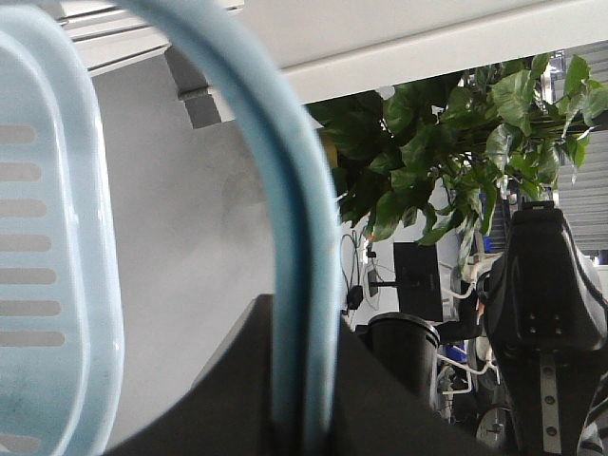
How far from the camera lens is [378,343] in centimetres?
40.4

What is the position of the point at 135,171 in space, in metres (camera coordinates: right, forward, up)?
(-0.456, 1.364, 0.104)

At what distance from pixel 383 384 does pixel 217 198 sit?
1662 mm

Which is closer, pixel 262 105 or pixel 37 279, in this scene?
pixel 262 105

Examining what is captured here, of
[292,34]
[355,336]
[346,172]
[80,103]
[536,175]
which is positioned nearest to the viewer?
[355,336]

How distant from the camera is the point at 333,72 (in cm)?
137.4

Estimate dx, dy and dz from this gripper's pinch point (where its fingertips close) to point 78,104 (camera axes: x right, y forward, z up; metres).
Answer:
(-0.100, 0.100, 0.078)

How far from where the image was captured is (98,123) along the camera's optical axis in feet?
0.755

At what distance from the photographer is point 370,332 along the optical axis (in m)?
0.411

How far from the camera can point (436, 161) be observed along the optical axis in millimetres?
1737

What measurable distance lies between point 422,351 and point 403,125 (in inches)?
50.31

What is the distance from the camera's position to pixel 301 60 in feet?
4.580

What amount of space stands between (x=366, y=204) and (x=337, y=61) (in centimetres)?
66.8

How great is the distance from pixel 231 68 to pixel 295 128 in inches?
0.55

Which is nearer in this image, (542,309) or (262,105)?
(262,105)

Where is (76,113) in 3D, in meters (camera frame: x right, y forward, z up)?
(-0.102, 0.222, 0.044)

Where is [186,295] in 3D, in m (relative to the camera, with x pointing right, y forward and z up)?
(-0.344, 1.523, -0.288)

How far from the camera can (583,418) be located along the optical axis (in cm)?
24.6

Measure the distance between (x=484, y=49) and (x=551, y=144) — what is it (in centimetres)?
58.1

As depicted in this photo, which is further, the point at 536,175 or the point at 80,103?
the point at 536,175

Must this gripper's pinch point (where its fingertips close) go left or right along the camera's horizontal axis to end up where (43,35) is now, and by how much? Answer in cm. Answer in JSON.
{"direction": "left", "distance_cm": 10.5}

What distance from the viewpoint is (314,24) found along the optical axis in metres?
1.334

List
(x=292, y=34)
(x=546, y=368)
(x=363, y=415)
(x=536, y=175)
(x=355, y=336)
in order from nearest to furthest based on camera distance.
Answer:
(x=363, y=415) < (x=355, y=336) < (x=546, y=368) < (x=292, y=34) < (x=536, y=175)

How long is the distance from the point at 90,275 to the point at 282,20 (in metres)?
1.262

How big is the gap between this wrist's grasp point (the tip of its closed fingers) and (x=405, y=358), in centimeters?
30.5

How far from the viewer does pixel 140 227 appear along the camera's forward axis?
4.471ft

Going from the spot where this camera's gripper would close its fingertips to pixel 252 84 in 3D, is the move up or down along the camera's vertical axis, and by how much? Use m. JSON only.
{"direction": "up", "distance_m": 0.050}
